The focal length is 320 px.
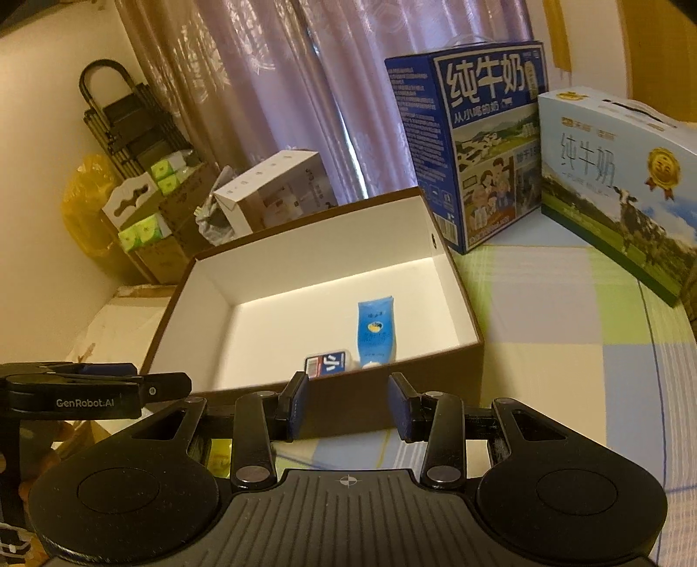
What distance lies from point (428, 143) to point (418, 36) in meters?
1.007

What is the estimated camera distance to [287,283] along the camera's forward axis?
49.3 centimetres

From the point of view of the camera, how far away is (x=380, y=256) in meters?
0.459

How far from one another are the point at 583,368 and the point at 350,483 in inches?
13.18

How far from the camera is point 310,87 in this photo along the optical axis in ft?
3.870

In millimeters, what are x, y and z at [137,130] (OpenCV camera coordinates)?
(-1173, -952, 1343)

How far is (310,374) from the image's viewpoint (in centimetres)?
34.6

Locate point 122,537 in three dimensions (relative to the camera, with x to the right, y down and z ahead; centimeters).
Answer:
(-3.7, 3.8, 3.2)

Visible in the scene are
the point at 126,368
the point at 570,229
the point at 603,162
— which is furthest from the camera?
the point at 570,229

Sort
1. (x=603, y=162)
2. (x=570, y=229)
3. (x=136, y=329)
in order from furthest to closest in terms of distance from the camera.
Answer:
(x=136, y=329), (x=570, y=229), (x=603, y=162)

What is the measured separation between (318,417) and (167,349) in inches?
8.37

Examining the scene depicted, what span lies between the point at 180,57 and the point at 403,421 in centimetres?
191.7

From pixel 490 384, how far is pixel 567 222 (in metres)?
0.297

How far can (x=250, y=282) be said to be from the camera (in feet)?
1.605

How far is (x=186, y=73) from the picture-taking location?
1246mm

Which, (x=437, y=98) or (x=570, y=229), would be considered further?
(x=570, y=229)

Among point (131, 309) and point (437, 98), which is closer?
point (437, 98)

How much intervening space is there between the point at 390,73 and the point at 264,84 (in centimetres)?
124.4

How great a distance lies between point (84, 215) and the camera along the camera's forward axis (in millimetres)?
1079

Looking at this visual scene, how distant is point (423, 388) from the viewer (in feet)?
0.817

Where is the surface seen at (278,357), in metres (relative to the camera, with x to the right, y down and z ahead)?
(-0.092, 0.074, 0.418)

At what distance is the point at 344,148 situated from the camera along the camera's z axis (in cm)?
136.9

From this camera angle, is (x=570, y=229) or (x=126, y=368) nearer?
(x=126, y=368)
